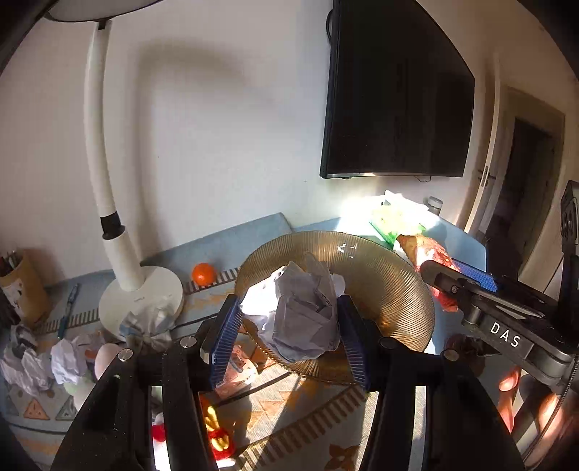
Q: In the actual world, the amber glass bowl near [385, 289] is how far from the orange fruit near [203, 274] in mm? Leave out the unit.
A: 300
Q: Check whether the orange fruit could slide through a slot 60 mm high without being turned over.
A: Yep.
